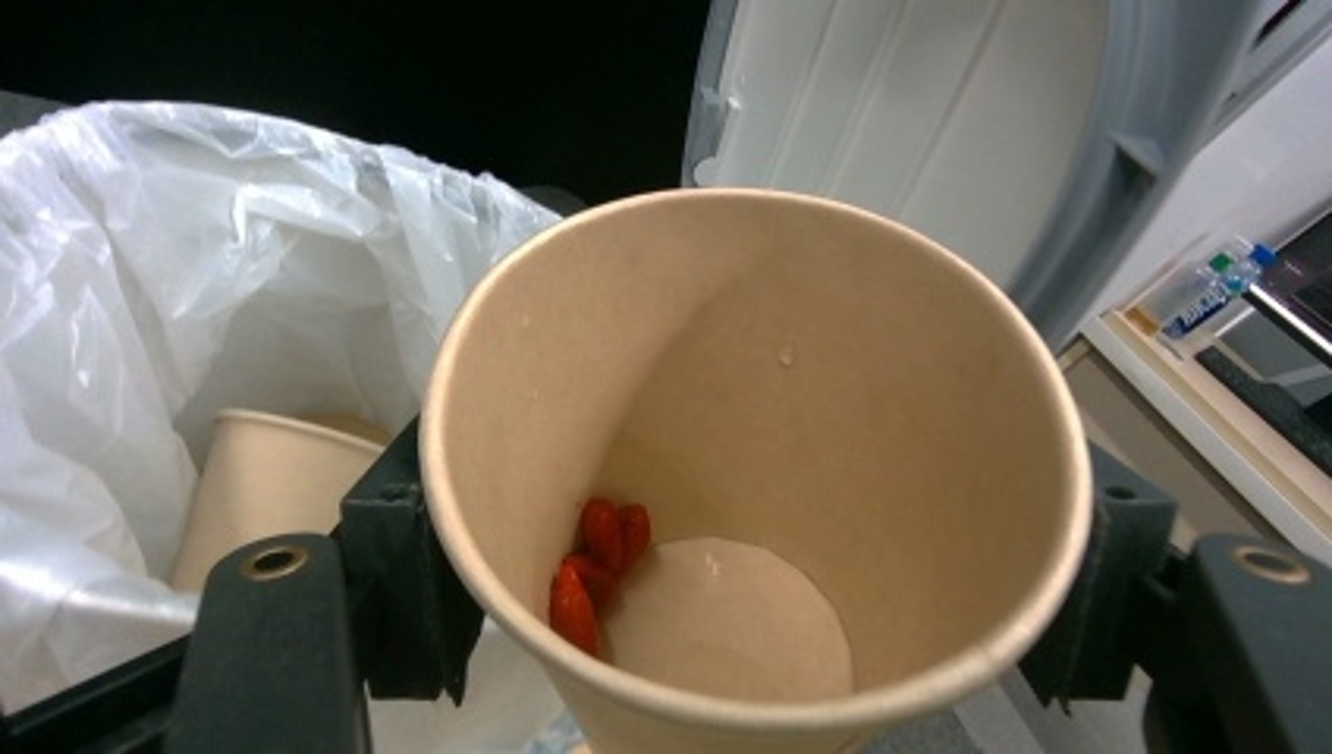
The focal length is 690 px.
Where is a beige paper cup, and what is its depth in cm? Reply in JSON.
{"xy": [284, 463], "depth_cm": 23.1}
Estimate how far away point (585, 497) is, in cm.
13.9
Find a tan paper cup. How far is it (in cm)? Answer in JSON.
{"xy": [733, 359], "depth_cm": 12.3}
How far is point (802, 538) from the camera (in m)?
0.149
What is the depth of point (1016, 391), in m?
0.080
